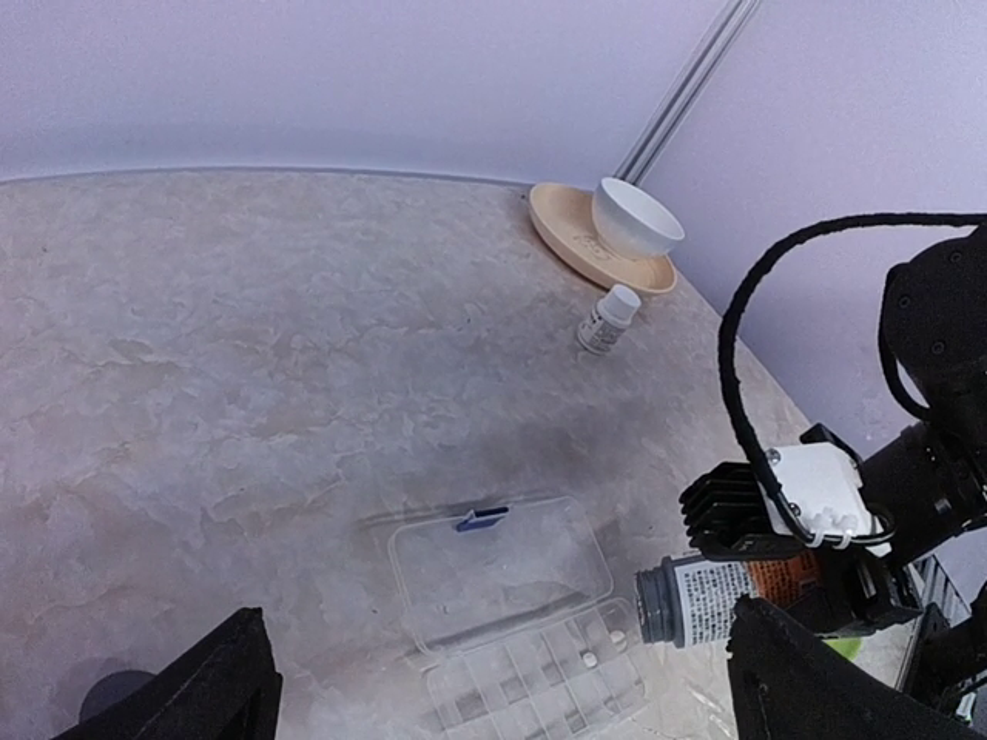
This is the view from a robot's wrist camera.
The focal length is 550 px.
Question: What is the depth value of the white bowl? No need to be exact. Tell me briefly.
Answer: 579 mm from the camera.

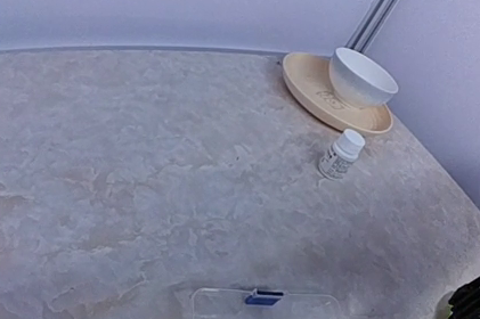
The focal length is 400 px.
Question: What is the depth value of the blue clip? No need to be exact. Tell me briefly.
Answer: 304 mm from the camera.

